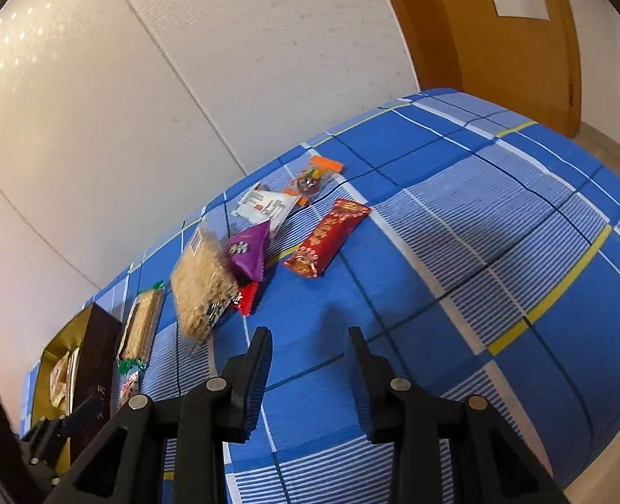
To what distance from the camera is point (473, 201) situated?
0.603ft

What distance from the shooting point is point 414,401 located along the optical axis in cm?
6.3

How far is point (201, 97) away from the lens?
0.312 metres

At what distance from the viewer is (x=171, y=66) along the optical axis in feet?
0.870

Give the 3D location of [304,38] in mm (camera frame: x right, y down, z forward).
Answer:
(-7, -320, 301)

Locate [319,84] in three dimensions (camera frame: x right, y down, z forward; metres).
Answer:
(0.015, -0.263, 0.356)

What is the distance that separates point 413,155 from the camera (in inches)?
9.86

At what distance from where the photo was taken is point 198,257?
0.222 metres

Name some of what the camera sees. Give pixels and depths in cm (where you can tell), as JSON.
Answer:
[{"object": "purple packet", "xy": [249, 252], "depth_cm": 21.4}, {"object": "red bar", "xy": [328, 239], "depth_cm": 20.4}, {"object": "white packet", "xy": [264, 206], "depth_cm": 27.7}, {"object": "orange candy", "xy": [313, 176], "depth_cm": 26.1}, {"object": "table", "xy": [529, 286], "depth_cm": 12.4}, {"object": "wooden door", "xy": [507, 41]}]

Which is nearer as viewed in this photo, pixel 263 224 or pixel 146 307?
pixel 263 224

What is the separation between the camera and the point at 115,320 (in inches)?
10.99

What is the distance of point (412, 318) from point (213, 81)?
0.381 m

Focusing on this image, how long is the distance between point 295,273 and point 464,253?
13.0 cm

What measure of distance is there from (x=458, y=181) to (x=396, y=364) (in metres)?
0.166

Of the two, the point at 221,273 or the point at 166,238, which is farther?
the point at 166,238

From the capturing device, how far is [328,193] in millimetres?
264

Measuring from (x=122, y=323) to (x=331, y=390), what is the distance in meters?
0.306

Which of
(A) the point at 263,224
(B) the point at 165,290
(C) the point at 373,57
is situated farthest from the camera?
(C) the point at 373,57
